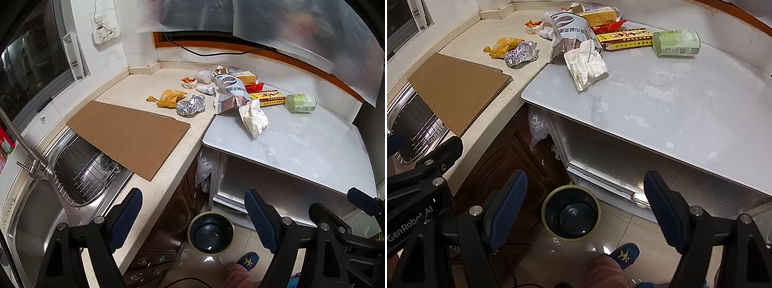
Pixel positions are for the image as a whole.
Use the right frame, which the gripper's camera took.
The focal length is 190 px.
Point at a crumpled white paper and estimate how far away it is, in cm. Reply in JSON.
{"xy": [585, 66], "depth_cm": 31.9}
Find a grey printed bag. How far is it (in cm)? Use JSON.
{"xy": [572, 33], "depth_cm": 34.3}
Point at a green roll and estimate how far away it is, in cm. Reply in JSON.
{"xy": [677, 43], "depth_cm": 34.3}
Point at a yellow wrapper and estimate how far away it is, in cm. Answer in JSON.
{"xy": [503, 46], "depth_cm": 41.0}
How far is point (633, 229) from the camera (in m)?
0.786
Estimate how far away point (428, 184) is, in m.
0.072
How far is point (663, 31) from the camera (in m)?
0.353
